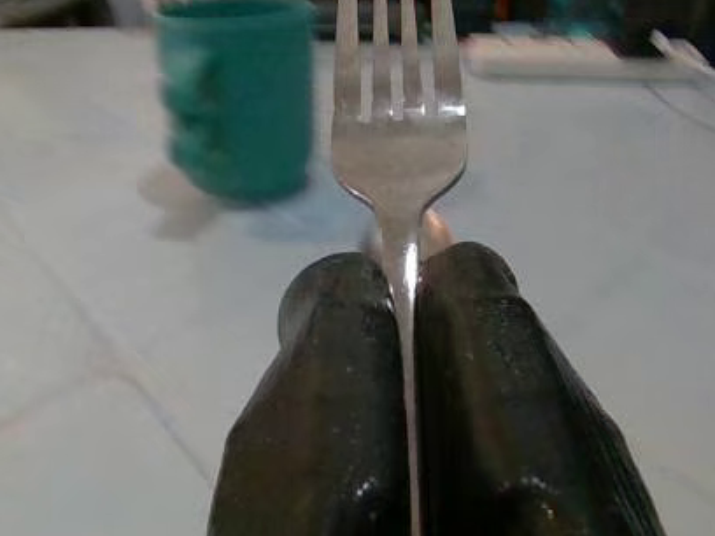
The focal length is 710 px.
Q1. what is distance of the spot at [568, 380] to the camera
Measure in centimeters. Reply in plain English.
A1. Around 6.7 centimeters.

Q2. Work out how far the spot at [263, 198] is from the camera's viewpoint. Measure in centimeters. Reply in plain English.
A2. Depth: 36.9 centimeters.

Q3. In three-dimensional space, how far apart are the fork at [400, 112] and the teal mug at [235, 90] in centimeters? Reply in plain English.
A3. They're about 21.3 centimeters apart.

